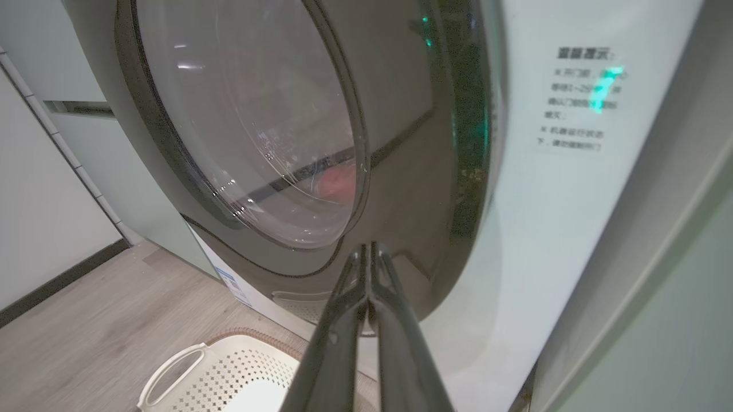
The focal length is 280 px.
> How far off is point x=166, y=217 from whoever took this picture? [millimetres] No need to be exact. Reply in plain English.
Depth: 614 mm.
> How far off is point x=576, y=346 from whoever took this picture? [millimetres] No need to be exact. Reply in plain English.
Depth: 243 mm.
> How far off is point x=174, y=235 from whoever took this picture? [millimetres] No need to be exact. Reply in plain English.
Depth: 667 mm.
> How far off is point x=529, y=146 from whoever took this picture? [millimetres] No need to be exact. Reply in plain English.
Depth: 150 mm.
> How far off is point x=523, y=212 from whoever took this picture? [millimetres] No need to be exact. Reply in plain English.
Depth: 173 mm.
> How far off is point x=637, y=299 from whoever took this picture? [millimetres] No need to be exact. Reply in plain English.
Depth: 178 mm.
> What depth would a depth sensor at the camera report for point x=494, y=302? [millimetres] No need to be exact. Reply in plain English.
It's roughly 229 mm from the lens.
